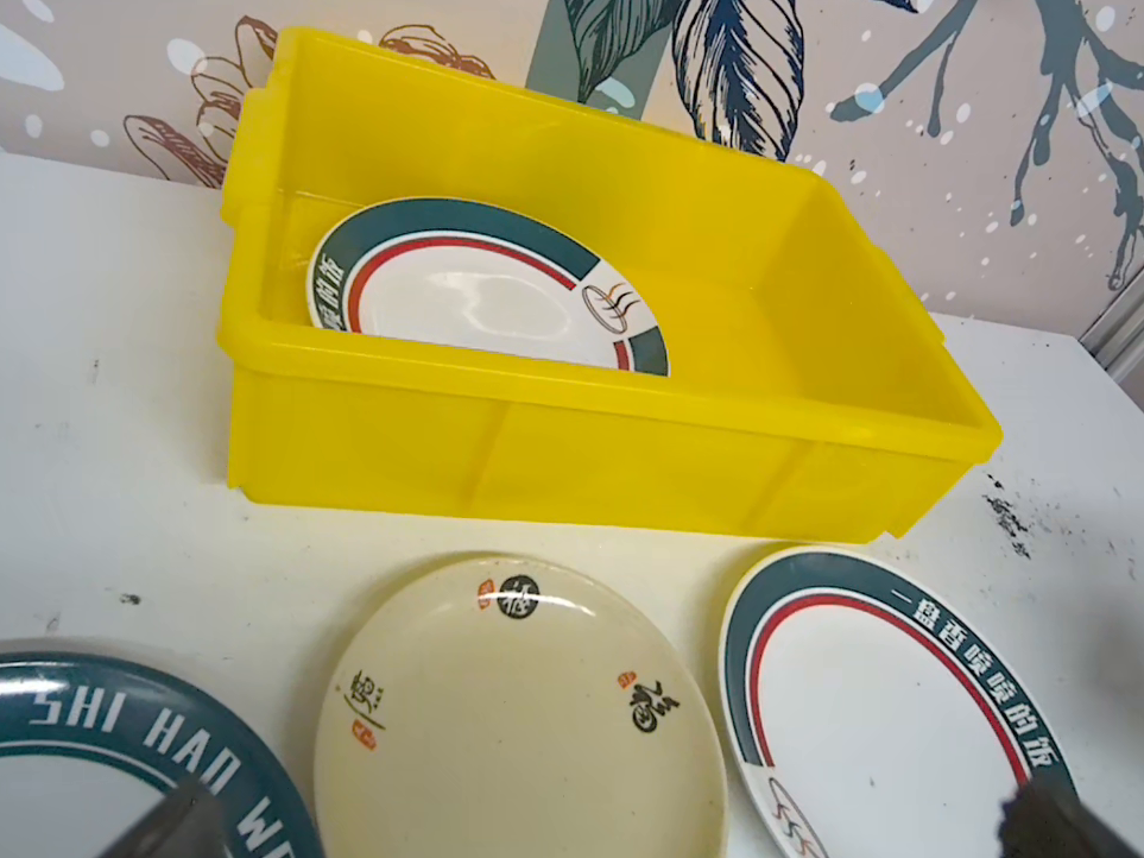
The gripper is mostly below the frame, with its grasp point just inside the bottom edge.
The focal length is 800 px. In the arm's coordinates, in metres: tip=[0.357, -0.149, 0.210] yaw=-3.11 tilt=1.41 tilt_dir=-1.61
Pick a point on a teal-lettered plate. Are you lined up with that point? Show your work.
Teal-lettered plate: pixel (428, 269)
Spot straight below the gripper: below the image
Gap right in the image ≈ -0.040 m
Gap up in the image ≈ 0.357 m
Image right, in the arm's axes = (cos(yaw), sin(yaw)) = (cos(-3.11), sin(-3.11)) = (-1.000, -0.032)
Image up, in the arm's axes = (-sin(yaw), cos(yaw)) = (0.032, -1.000)
Move = gap right × image right + gap up × image up = -0.040 × (-1.000, -0.032) + 0.357 × (0.032, -1.000) = (0.051, -0.356) m
New position = tip + move = (0.357, -0.149) + (0.051, -0.356) = (0.408, -0.505) m
Length of the move = √(0.051² + (-0.356)²) = 0.360 m
Lined up (within 0.02 m)? 0.360 ≥ 0.02, so no
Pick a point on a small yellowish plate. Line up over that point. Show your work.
Small yellowish plate: pixel (514, 754)
Spot straight below the gripper: below the image
Gap right in the image ≈ 0.041 m
Gap up in the image ≈ 0.113 m
Image right, in the arm's axes = (cos(yaw), sin(yaw)) = (cos(-3.11), sin(-3.11)) = (-1.000, -0.032)
Image up, in the arm's axes = (-sin(yaw), cos(yaw)) = (0.032, -1.000)
Move = gap right × image right + gap up × image up = 0.041 × (-1.000, -0.032) + 0.113 × (0.032, -1.000) = (-0.037, -0.114) m
New position = tip + move = (0.357, -0.149) + (-0.037, -0.114) = (0.320, -0.263) m
Length of the move = √((-0.037)² + (-0.114)²) = 0.120 m
Already lined up (within 0.02 m)? 0.120 ≥ 0.02, so no
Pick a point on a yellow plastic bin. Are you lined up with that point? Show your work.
Yellow plastic bin: pixel (808, 427)
Spot straight below the gripper: below the image
Gap right in the image ≈ 0.138 m
Gap up in the image ≈ 0.224 m
Image right, in the arm's axes = (cos(yaw), sin(yaw)) = (cos(-3.11), sin(-3.11)) = (-1.000, -0.032)
Image up, in the arm's axes = (-sin(yaw), cos(yaw)) = (0.032, -1.000)
Move = gap right × image right + gap up × image up = 0.138 × (-1.000, -0.032) + 0.224 × (0.032, -1.000) = (-0.131, -0.228) m
New position = tip + move = (0.357, -0.149) + (-0.131, -0.228) = (0.226, -0.377) m
Length of the move = √((-0.131)² + (-0.228)²) = 0.263 m
Lined up (within 0.02 m)? 0.263 ≥ 0.02, so no
